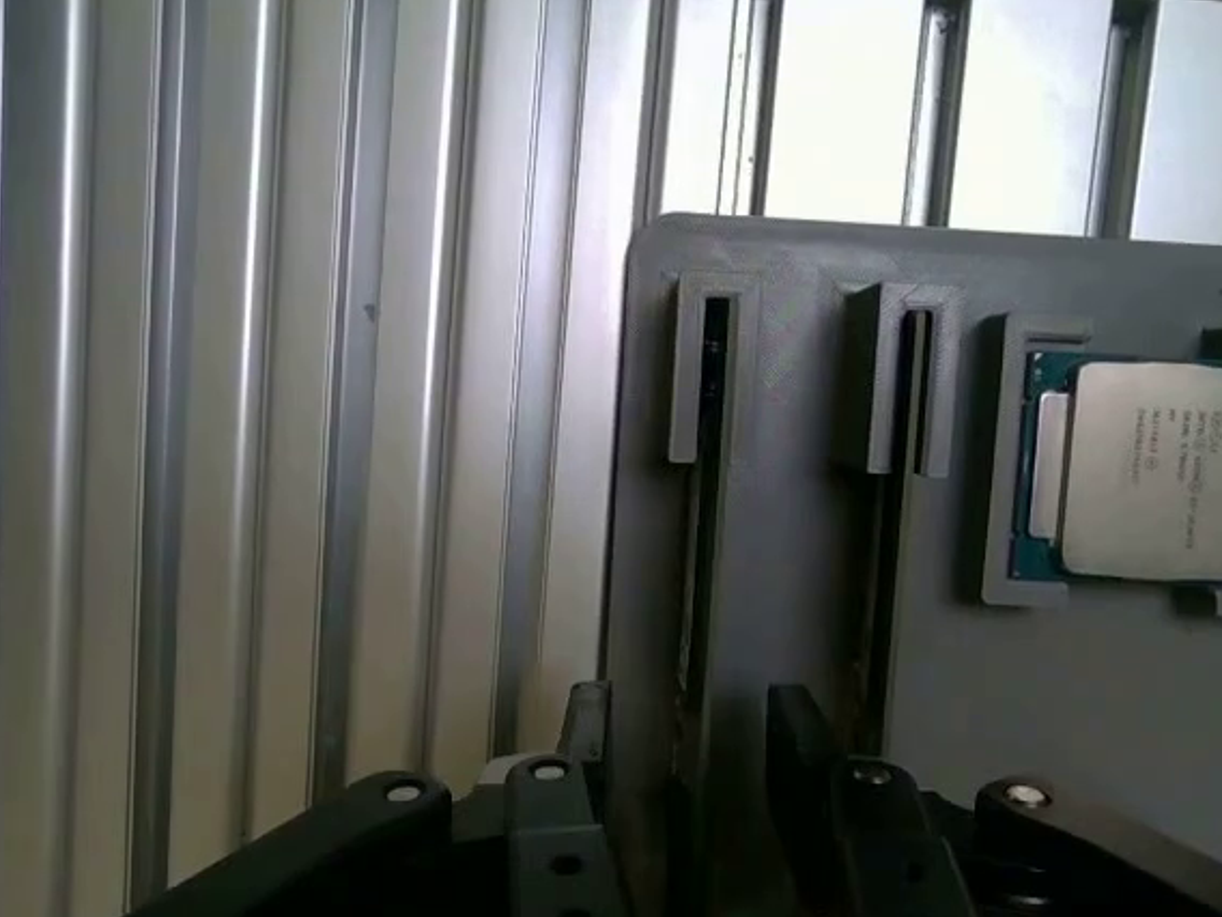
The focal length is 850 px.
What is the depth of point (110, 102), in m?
0.179
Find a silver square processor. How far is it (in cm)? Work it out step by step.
Location: (1167, 440)
Edge pixels: (1154, 580), (1172, 364)
Apparent span = √((1172 − 1154)² + (580 − 364)²) = 217 px
Actual span ≈ 4.2 cm
Distance = focal length × actual span / apparent span = 850 × 4.2 / 217 = 16.5 cm
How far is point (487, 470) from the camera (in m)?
0.184
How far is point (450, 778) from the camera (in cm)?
18.8
